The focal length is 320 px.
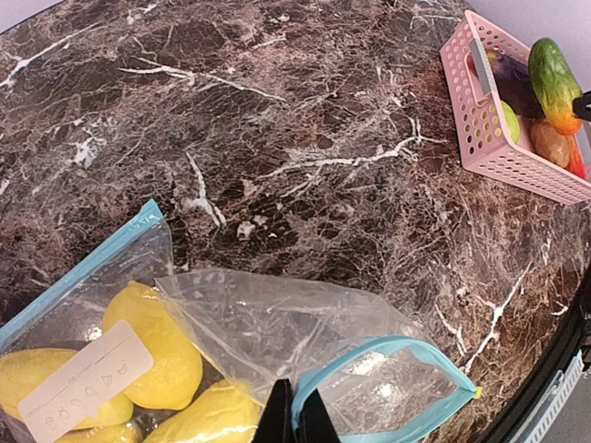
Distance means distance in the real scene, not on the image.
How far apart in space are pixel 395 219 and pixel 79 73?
13.65 inches

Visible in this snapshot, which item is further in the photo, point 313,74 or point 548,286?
point 548,286

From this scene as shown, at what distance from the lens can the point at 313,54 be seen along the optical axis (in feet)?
1.029

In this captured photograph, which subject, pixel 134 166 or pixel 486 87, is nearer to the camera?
pixel 134 166

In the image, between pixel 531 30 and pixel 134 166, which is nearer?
pixel 134 166

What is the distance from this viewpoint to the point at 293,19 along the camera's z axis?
32.2 centimetres

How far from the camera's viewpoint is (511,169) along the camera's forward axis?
0.296 m

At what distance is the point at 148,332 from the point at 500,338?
353 millimetres

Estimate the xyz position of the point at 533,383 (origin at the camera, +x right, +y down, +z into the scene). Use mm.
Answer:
(318, 208, 286)

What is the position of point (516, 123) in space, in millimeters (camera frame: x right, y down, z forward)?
(262, -114, 285)

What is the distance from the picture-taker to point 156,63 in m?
0.269

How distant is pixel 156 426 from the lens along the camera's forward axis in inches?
6.75

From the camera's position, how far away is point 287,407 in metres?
0.075

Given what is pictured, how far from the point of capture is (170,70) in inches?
10.63

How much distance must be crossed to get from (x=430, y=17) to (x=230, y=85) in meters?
0.367

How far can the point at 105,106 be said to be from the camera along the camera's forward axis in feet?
0.810

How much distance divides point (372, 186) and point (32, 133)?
0.331 meters

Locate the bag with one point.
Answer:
[388, 369]
